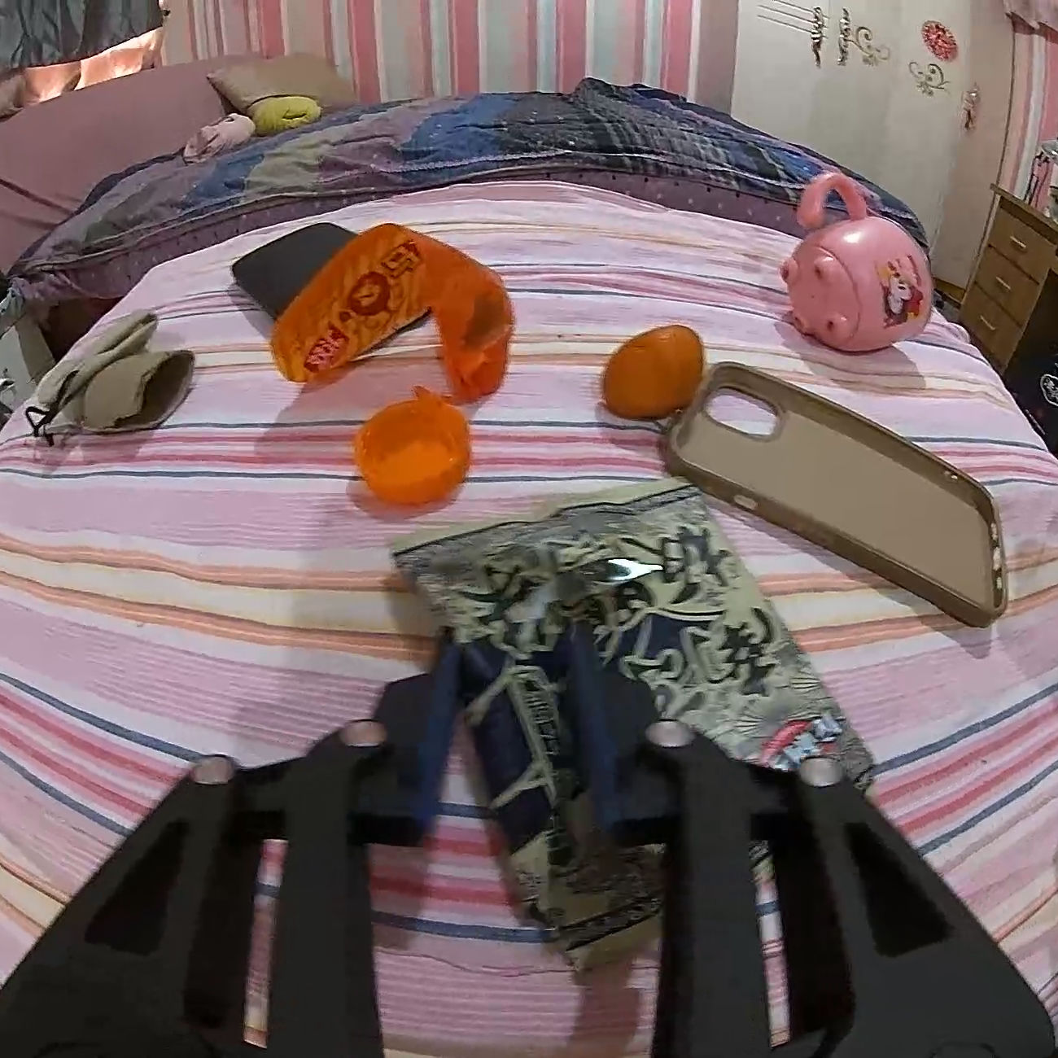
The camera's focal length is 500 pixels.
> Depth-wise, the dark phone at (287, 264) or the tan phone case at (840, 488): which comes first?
The tan phone case
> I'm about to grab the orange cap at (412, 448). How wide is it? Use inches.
1.6 in
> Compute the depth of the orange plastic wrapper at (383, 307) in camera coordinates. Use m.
0.189 m
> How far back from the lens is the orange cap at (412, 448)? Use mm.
169 mm
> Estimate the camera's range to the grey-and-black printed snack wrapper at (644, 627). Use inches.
4.8 in
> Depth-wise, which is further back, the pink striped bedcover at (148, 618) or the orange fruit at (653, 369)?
The orange fruit
